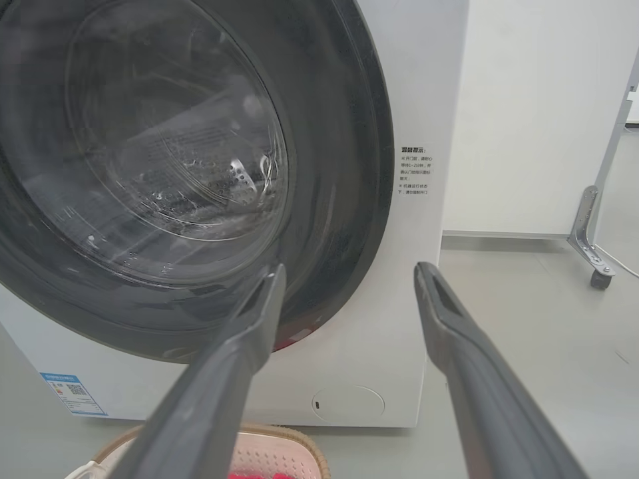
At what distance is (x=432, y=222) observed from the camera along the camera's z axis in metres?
0.352

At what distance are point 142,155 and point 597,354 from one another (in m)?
0.921

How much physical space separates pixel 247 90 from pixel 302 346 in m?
0.316

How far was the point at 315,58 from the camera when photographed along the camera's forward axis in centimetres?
27.8

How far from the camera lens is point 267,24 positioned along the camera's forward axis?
0.279 m

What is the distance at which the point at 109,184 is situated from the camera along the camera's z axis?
17.00 inches

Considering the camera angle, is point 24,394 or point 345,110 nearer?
point 345,110

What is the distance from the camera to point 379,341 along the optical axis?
17.17 inches

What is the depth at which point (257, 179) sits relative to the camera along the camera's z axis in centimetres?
39.2

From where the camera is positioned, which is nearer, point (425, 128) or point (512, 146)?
point (425, 128)

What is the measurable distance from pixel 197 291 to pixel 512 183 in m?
0.922

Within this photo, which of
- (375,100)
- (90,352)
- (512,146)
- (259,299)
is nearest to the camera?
(259,299)

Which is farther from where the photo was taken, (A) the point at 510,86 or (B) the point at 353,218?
(A) the point at 510,86

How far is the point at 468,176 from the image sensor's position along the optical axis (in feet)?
3.101

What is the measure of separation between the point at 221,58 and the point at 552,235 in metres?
1.088

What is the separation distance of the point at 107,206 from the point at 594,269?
1.231 meters

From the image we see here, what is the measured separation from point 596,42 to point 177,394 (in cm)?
110.9

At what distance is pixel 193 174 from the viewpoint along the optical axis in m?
0.414

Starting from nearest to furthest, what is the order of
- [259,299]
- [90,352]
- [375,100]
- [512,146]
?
[259,299] → [375,100] → [90,352] → [512,146]

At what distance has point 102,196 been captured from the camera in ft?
1.430

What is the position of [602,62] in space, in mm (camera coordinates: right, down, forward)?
(711, -453, 759)

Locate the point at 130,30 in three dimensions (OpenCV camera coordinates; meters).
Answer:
(-0.173, -0.192, 0.332)

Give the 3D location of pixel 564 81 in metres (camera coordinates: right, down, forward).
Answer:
(0.632, -0.414, 0.795)
